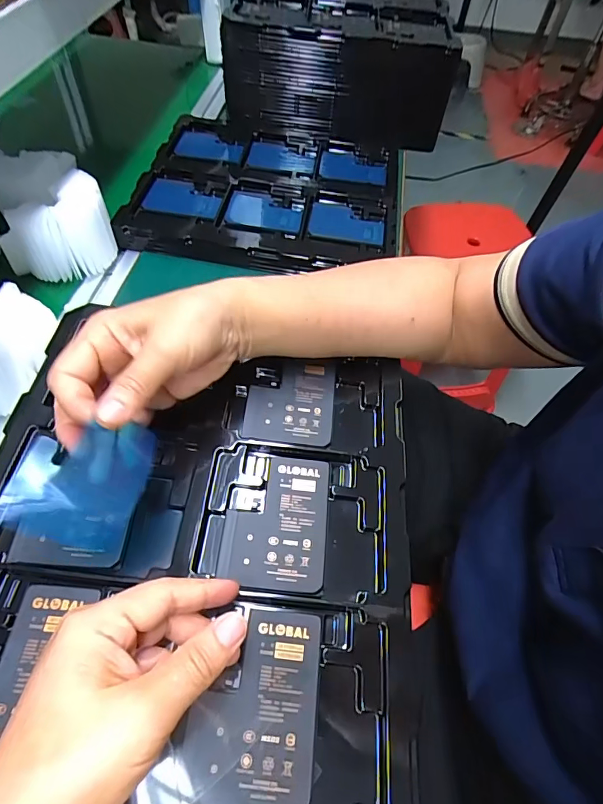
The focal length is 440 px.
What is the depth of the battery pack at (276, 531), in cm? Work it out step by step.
Opposite edges: (272, 457), (271, 592)
True span ≈ 9.0 cm
Span in the image = √((272 - 271)² + (592 - 457)²) = 135 px
Distance from the camera = focal length × true span / span in the image = 440 × 9.0 / 135 = 29.3 cm
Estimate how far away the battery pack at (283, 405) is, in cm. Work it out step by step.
Opposite edges: (245, 405), (333, 405)
True span ≈ 6.9 cm
Span in the image = 333 - 245 = 88 px
Distance from the camera = focal length × true span / span in the image = 440 × 6.9 / 88 = 34.5 cm
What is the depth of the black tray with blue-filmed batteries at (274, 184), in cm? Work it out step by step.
Opposite edges: (121, 206), (396, 253)
True span ≈ 36.4 cm
Span in the image = √((396 - 121)² + (253 - 206)²) = 279 px
Distance from the camera = focal length × true span / span in the image = 440 × 36.4 / 279 = 57.4 cm
